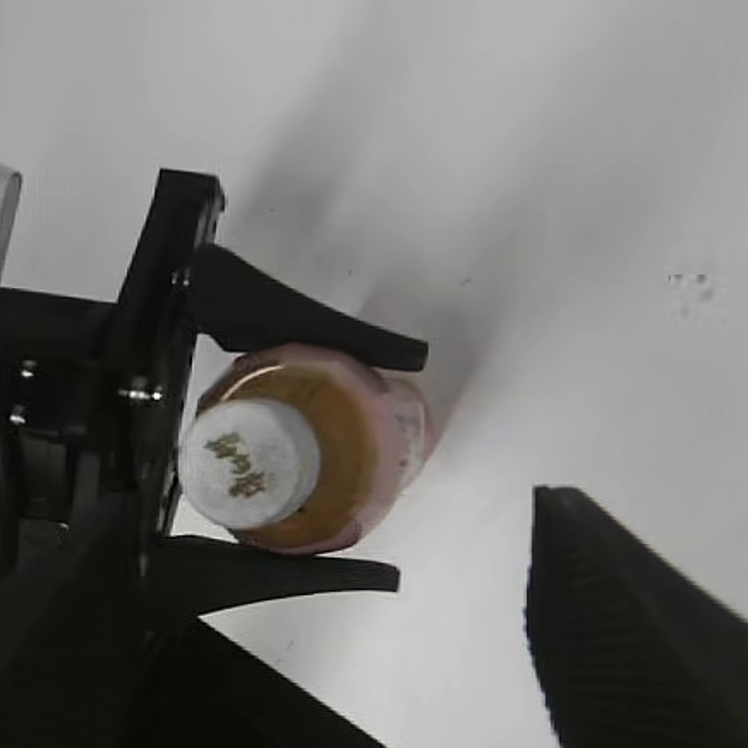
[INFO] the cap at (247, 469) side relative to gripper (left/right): Left
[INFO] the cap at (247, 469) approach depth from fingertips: 0.056 meters
